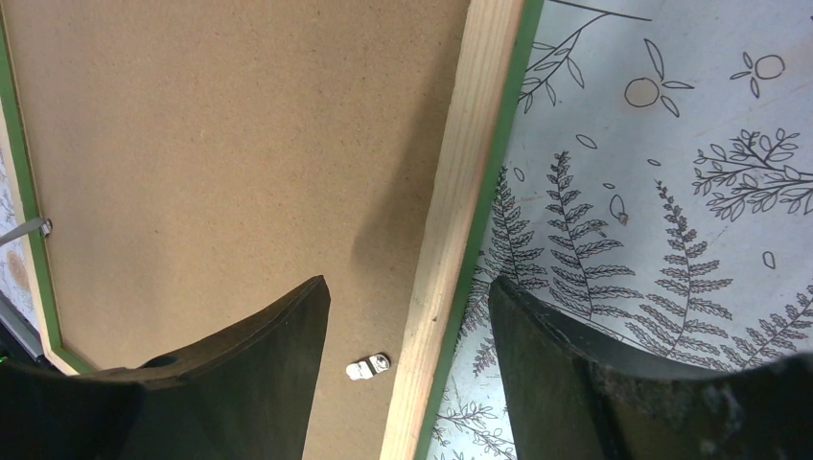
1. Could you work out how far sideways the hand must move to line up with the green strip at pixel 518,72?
3.4 cm to the right
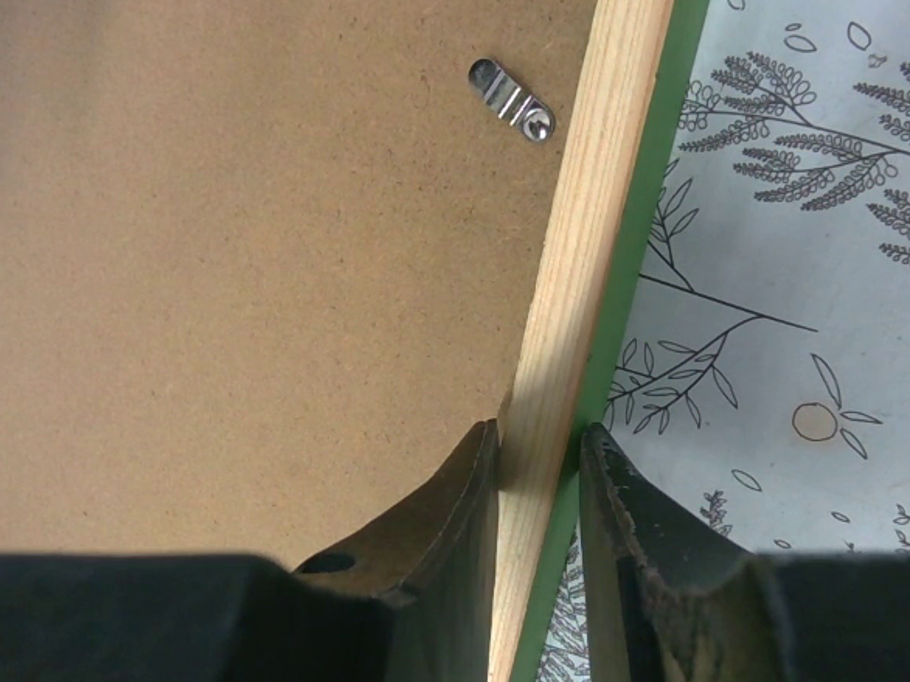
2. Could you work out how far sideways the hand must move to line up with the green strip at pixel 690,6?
2.9 cm to the right
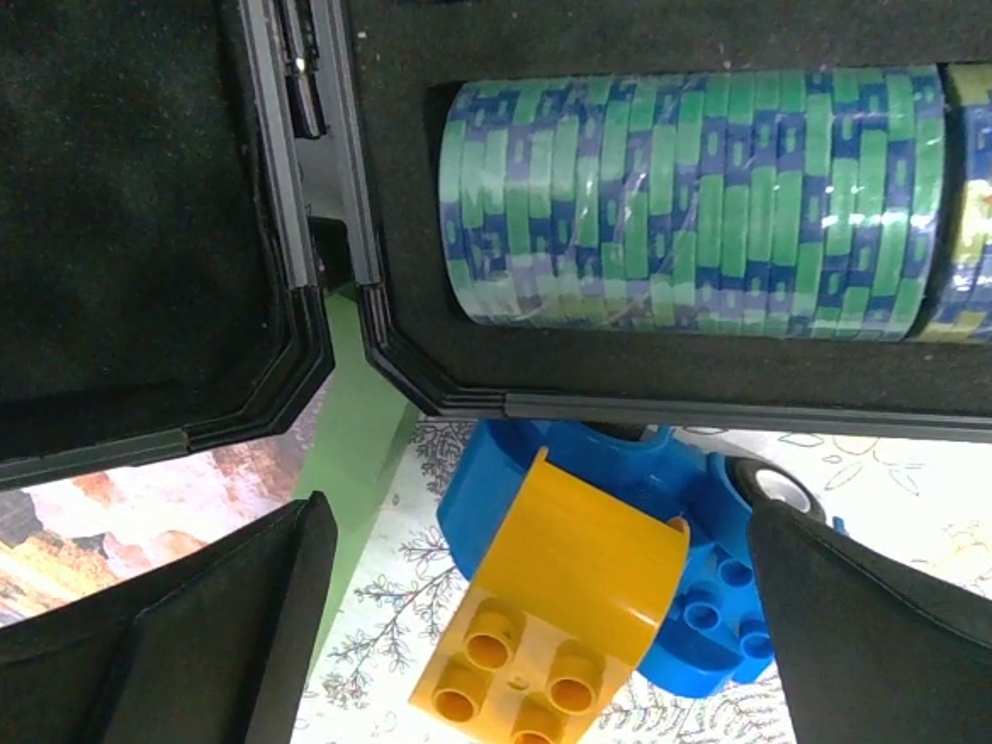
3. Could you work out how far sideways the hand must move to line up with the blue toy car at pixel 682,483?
3.2 cm to the right
